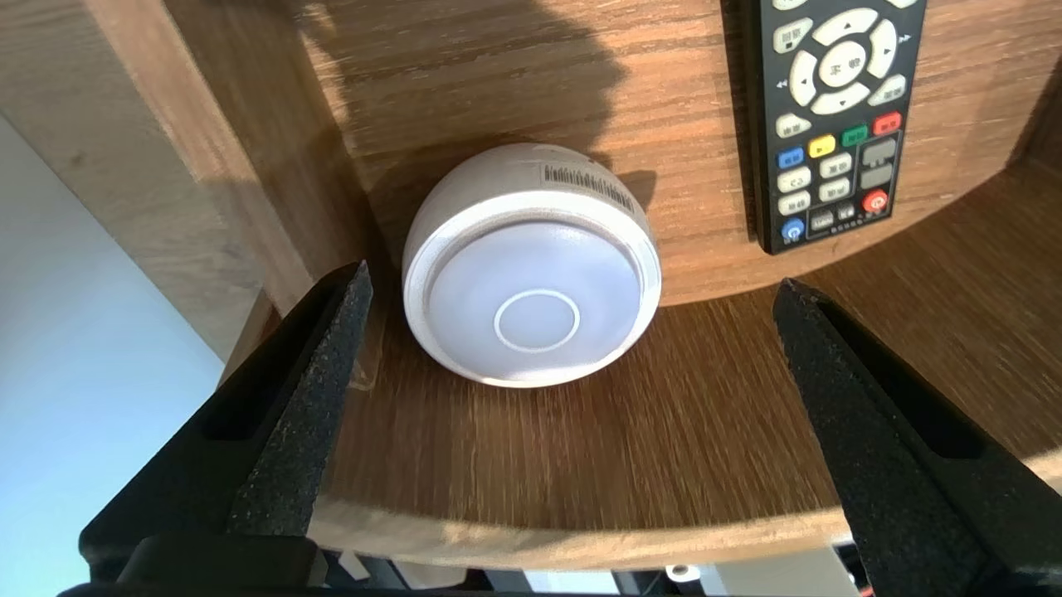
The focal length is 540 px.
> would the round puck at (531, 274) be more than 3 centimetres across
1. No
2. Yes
2.
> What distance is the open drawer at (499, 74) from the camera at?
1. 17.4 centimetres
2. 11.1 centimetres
1.
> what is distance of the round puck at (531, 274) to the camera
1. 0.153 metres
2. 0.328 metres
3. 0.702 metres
1.
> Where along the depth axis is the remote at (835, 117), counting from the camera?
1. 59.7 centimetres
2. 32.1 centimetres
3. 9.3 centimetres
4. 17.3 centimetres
4.
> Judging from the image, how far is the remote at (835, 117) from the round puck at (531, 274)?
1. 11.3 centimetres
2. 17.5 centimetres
1.
